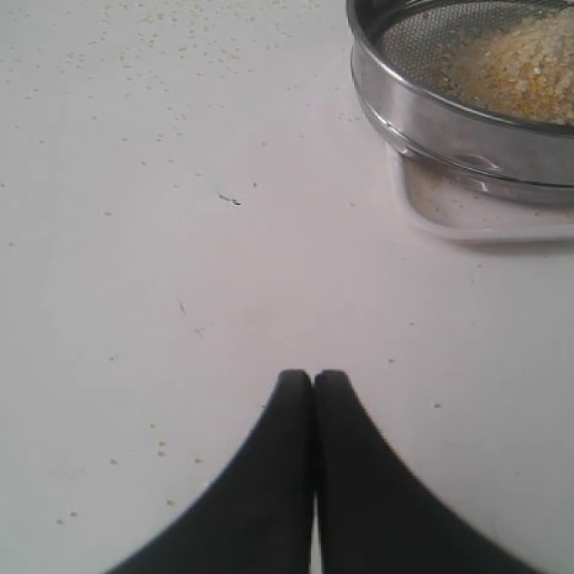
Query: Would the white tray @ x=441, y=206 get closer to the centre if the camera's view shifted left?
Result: no
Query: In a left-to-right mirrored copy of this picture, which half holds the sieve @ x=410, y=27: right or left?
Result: left
